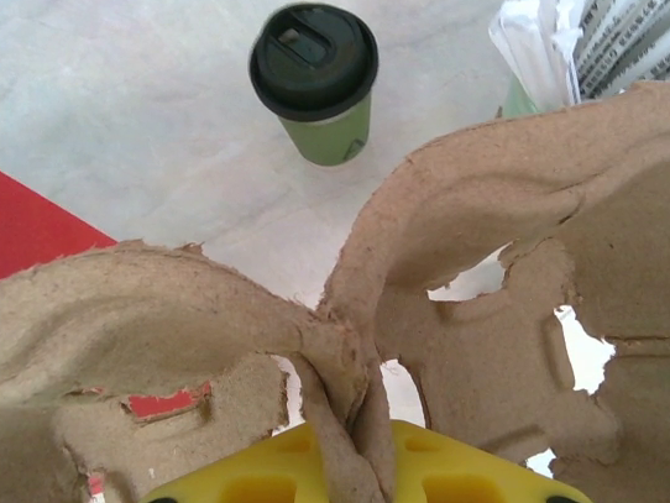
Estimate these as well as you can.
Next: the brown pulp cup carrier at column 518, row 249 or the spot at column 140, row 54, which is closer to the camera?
the brown pulp cup carrier at column 518, row 249
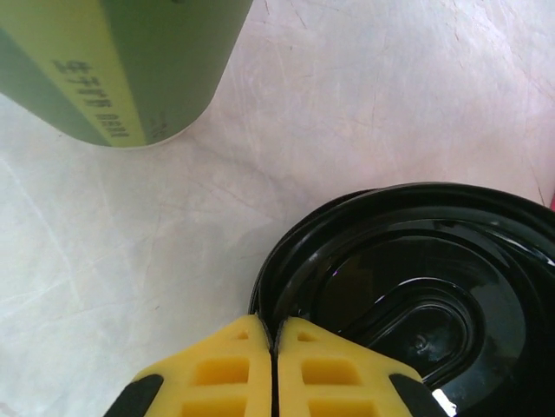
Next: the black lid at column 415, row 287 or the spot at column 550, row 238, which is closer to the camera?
the spot at column 550, row 238
